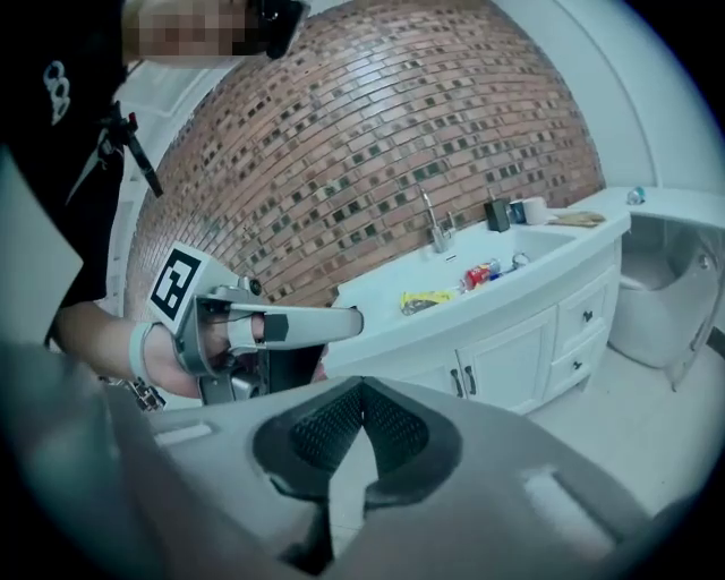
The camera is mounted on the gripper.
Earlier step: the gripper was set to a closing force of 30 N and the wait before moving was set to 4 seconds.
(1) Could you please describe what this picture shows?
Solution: A fisheye view from a gripper shows a bathroom-like room with a white sink cabinet holding several items against a brick-patterned wall, and a person at the left with another gripper device at their hand.
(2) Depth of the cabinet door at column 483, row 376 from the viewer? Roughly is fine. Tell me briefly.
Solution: Estimated at 0.39 meters.
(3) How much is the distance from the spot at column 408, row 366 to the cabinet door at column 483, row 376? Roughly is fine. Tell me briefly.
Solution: About 0.22 meters.
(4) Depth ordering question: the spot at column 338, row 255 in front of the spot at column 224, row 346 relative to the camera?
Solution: No.
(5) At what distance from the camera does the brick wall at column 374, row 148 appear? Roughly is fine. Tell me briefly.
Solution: 0.61 meters or so.
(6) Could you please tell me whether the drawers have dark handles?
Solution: Yes, they do.
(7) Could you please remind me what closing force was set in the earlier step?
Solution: 30 N
